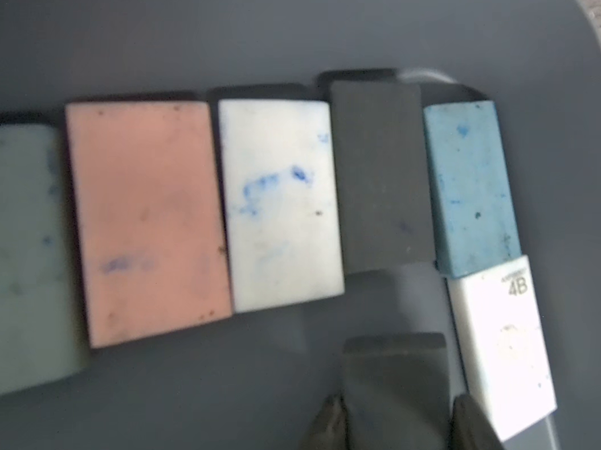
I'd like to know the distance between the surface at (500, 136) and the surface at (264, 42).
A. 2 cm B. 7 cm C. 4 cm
B. 7 cm

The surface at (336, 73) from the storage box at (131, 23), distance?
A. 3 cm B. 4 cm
B. 4 cm

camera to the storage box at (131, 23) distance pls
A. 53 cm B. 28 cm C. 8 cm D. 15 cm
C. 8 cm

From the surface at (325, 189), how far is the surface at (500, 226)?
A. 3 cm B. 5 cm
B. 5 cm

